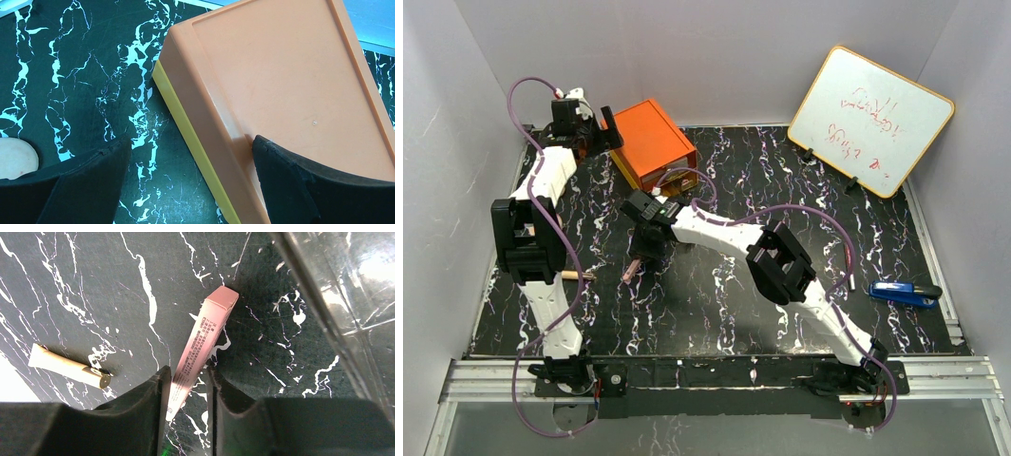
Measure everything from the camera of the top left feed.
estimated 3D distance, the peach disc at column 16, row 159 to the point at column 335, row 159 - 0.316 m
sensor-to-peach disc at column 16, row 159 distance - 0.215 m
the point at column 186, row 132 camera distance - 0.208 m
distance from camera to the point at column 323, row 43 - 0.175 m
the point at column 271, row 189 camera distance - 0.112 m
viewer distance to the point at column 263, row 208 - 0.147 m
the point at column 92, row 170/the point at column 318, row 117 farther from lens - The point at column 318, row 117
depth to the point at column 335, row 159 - 0.171 m
